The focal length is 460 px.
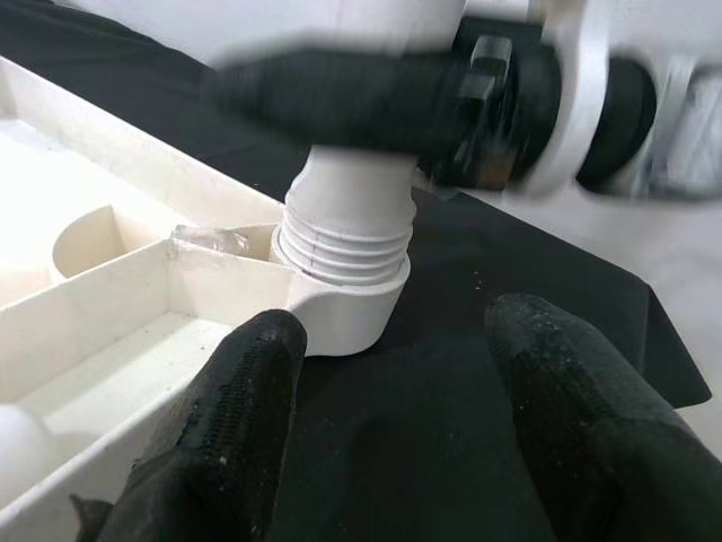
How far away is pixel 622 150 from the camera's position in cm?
14.6

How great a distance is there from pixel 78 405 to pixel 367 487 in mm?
102

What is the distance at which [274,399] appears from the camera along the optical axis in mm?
74

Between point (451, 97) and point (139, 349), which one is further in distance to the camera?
point (139, 349)

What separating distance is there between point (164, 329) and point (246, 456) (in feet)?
0.445

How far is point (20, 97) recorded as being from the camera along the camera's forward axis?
0.283 meters

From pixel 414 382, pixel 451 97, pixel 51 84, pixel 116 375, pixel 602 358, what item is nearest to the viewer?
pixel 602 358

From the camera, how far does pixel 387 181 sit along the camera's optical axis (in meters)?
0.157

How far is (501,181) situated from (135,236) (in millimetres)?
149

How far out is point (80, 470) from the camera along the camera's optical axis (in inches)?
3.99

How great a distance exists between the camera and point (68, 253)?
0.181 meters

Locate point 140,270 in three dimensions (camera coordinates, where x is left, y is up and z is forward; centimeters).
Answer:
(8.7, 0.0, 17.4)

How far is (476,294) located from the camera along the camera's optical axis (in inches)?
11.18

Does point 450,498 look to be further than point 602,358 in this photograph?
Yes

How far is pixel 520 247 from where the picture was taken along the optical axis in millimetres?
350

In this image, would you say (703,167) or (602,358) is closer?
(602,358)

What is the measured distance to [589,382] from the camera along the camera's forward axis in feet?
0.215

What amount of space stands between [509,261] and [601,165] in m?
0.184

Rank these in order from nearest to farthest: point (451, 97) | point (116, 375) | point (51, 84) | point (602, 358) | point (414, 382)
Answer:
point (602, 358) < point (451, 97) < point (116, 375) < point (414, 382) < point (51, 84)

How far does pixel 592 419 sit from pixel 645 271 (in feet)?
1.219

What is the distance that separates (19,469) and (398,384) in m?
0.140

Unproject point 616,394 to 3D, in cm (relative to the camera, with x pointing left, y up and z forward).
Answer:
(-3.4, -1.7, 6.3)

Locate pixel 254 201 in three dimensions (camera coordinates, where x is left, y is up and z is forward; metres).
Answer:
(0.052, 0.032, 0.213)
